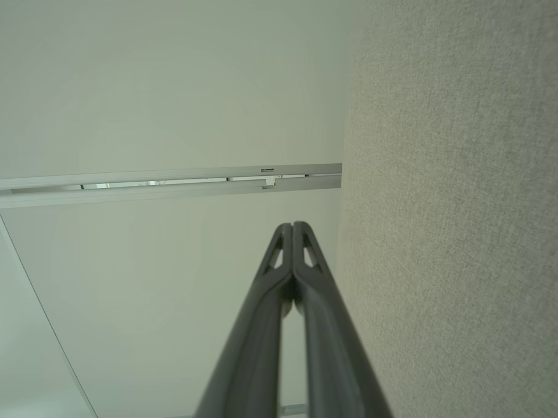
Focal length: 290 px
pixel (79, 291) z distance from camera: 0.87 m
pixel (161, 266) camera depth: 0.87 m
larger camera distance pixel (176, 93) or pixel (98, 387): pixel (98, 387)
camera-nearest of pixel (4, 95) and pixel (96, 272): pixel (4, 95)
